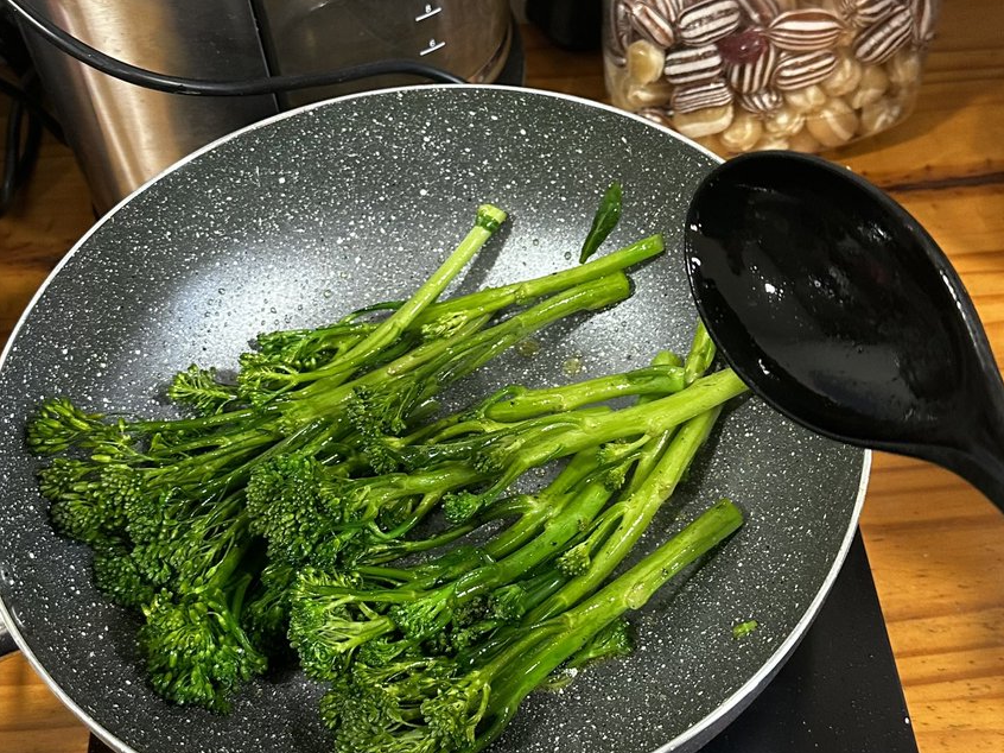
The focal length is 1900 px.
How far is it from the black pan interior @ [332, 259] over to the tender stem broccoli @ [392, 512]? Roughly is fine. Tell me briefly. About 114 mm apart.
